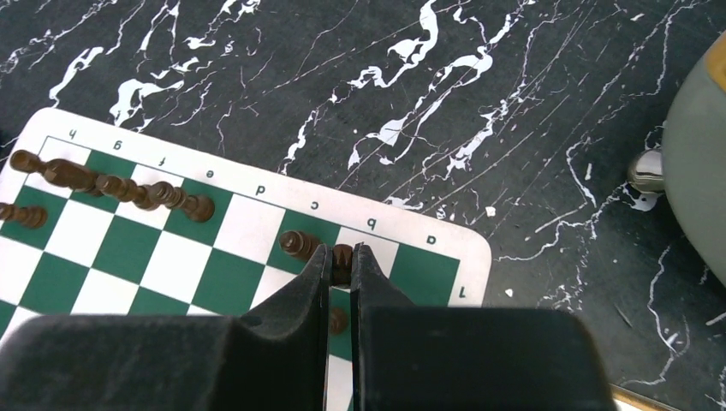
What's the camera depth reading for the surface at <693, 76>? In cm, please. Round it. Answer in a sentence.
=> The surface at <693, 76> sits about 14 cm away.
Of the two, the surface at <58, 353> and the surface at <294, 219>, which is closest to the camera? Tell me briefly.
=> the surface at <58, 353>
Looking at this photo, is the surface at <697, 345> or the surface at <505, 392> farther from where the picture was taken? Tell me briefly.
=> the surface at <697, 345>
The surface at <310, 47> is less than 64 cm from camera, true?
=> yep
What is the distance between the surface at <58, 353> and the surface at <256, 22>, measured point to point? In cm, please. Round it. Answer in a sentence.
=> That's roughly 28 cm.
Could you estimate how far the surface at <256, 22> is from the camera? In cm, please. Round it. Tell me briefly.
=> Looks like 27 cm.
